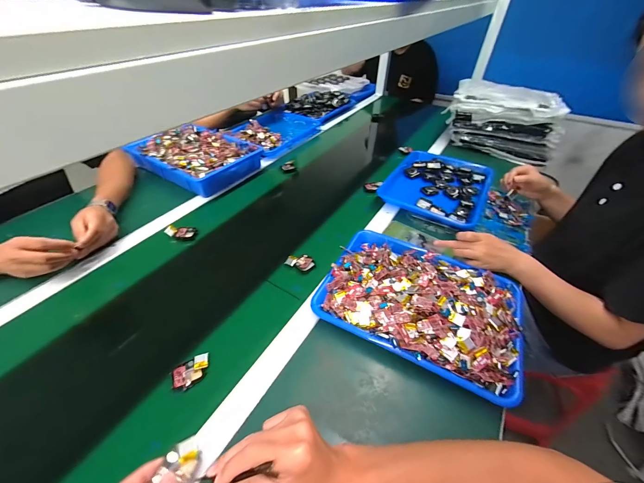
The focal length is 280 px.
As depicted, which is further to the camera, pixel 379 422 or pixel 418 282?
pixel 418 282

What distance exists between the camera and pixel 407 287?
0.506 metres

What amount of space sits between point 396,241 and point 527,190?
45.9cm

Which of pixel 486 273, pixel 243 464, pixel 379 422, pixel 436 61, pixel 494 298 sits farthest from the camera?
pixel 436 61

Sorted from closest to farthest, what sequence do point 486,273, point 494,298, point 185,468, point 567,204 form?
1. point 185,468
2. point 494,298
3. point 486,273
4. point 567,204

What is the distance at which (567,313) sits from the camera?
0.551m

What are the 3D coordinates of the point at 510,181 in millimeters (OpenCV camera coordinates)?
(465, -149, 693)

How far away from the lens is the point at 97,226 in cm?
56.1

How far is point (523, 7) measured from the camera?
0.998 metres

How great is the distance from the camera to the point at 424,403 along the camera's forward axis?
1.304 ft

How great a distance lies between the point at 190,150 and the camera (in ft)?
2.786

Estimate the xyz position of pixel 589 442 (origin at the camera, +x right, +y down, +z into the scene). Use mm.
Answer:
(882, 663, 930)

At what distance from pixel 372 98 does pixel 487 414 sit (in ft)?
4.738

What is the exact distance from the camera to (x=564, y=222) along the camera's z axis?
79.3 centimetres

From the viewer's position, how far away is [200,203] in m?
0.727

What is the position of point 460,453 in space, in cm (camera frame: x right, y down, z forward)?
(15.7, 24.0, 31.9)

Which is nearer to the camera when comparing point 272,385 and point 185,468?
point 185,468

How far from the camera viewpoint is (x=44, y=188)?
2.385 feet

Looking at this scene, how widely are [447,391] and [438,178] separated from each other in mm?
607

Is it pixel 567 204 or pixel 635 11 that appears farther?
pixel 567 204

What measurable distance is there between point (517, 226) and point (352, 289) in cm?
48.1

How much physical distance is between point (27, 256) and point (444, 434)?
727 mm

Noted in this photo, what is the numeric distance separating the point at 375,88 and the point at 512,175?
3.272ft
